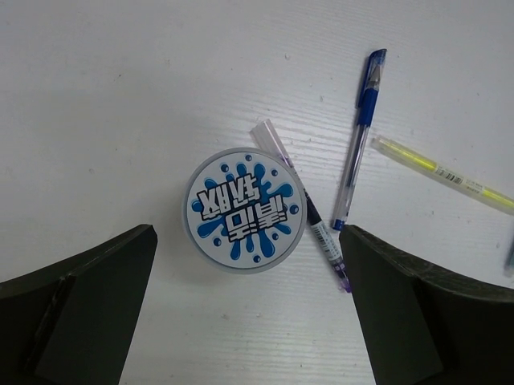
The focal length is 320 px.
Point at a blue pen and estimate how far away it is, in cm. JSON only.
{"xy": [368, 95], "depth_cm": 24.1}
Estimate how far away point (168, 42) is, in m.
0.222
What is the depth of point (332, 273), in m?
0.234
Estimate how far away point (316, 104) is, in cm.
24.0
